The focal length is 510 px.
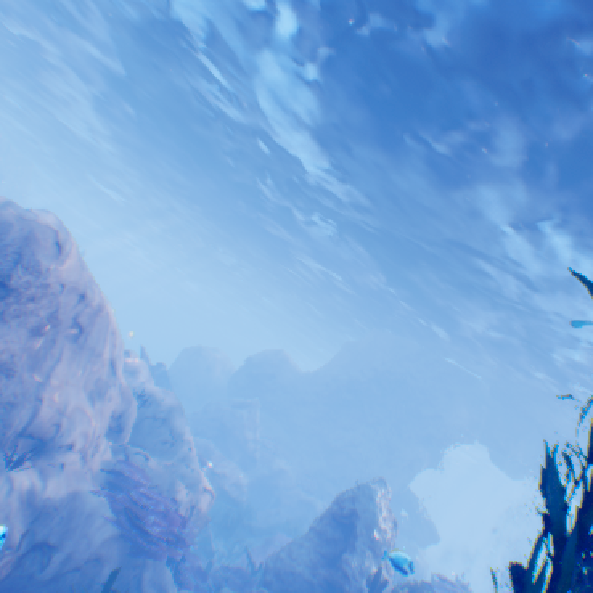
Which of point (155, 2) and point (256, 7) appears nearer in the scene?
point (256, 7)

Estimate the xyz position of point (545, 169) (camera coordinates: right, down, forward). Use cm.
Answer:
(614, -314, 1166)

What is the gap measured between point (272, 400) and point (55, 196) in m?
41.2

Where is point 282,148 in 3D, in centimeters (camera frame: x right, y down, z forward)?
(-44, -554, 1881)

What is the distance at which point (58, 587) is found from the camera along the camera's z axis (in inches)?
393

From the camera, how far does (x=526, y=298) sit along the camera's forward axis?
709 inches

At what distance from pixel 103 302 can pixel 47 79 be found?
65.0 ft

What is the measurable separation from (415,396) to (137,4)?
24.3 metres

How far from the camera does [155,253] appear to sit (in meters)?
55.9

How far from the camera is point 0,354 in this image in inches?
396

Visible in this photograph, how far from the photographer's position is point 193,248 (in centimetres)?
4306

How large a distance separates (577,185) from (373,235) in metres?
10.1

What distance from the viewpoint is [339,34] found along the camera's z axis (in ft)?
38.8

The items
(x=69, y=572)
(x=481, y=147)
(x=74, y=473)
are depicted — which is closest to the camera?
(x=69, y=572)

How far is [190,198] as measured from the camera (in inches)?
1227

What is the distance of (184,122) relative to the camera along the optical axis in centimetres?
2191

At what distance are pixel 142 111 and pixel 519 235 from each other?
1738 cm

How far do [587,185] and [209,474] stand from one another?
1768 cm

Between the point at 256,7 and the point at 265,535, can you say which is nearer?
the point at 256,7

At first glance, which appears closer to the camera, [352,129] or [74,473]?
[74,473]

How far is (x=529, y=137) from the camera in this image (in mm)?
11060

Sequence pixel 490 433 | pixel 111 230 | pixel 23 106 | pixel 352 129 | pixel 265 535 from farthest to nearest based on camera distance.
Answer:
pixel 111 230
pixel 23 106
pixel 490 433
pixel 265 535
pixel 352 129

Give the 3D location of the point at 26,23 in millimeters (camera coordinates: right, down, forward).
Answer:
(-11031, -11488, 22217)
